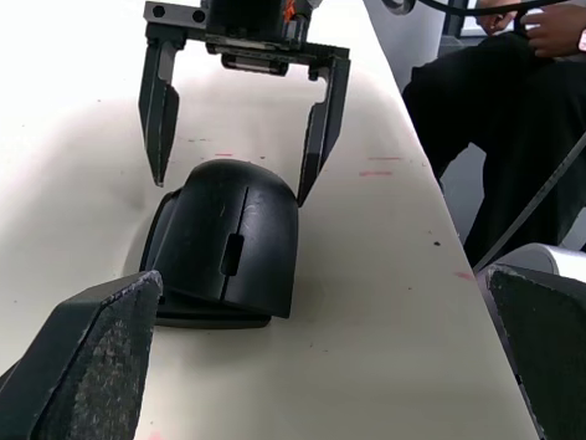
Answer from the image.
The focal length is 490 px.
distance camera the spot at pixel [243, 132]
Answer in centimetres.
35.2 centimetres.
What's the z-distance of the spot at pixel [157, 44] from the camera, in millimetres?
243 millimetres.
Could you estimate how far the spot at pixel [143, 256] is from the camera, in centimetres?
23.6 centimetres.
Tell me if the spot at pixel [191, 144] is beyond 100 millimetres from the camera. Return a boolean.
True
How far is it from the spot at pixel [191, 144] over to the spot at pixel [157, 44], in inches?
4.0 inches.
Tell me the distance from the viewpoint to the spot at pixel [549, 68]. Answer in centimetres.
93.6 centimetres.
